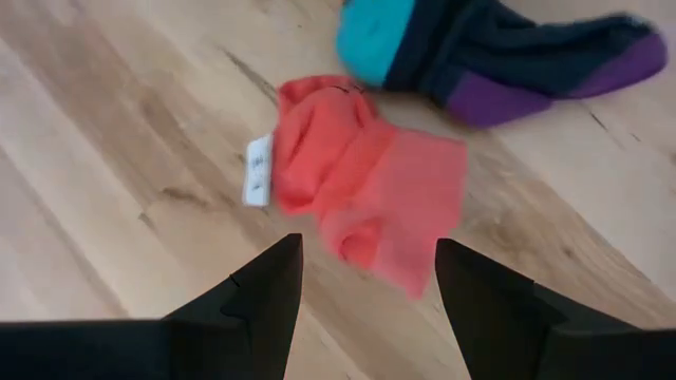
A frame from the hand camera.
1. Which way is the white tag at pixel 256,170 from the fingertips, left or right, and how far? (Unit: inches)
2.1in to the left or so.
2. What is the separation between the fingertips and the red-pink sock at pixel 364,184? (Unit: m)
roughly 0.039m
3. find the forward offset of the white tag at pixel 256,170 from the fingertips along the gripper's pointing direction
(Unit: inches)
Around 2.9in forward.
